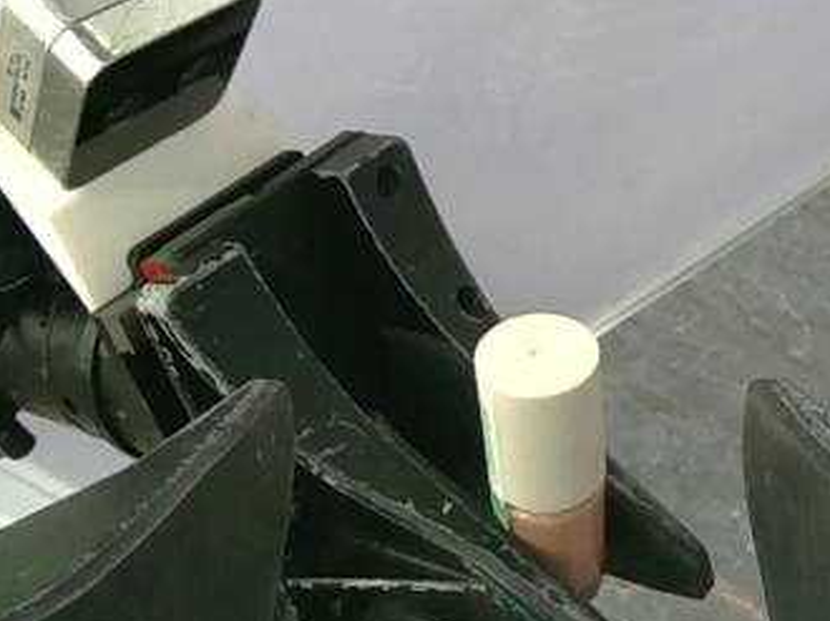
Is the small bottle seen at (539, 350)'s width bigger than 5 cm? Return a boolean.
false
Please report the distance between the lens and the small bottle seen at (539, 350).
20.1 cm
